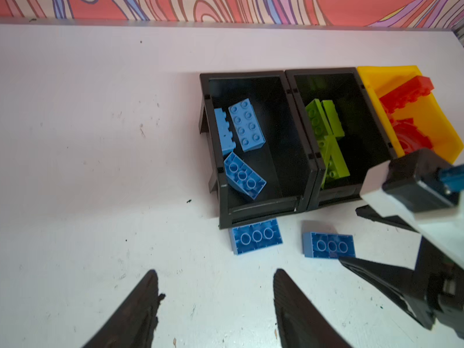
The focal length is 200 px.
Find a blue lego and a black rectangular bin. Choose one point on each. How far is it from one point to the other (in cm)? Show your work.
Blue lego: pixel (244, 179), depth ~ 27.1 cm
Black rectangular bin: pixel (284, 163), depth ~ 27.8 cm
Difference across the image ~ 6.2 cm
Depth difference = 27.8 - 27.1 = 0.7 cm
Straight-line distance = sqrt(difference across the image**2 + depth difference**2) = sqrt(6.2**2 + 0.7**2) = 6.2 cm
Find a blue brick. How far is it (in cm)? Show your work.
Location: (242, 112)
Edges: (237, 103), (255, 149)
Span in the image = sqrt((255 - 237)**2 + (149 - 103)**2) = 49 px
True span ~ 6.8 cm
Depth = focal length * true span / span in the image = 200 * 6.8 / 49 = 27.8 cm
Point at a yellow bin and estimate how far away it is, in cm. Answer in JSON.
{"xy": [381, 79], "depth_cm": 30.5}
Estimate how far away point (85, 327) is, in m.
0.22
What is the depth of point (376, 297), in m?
0.27
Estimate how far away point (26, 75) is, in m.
0.30
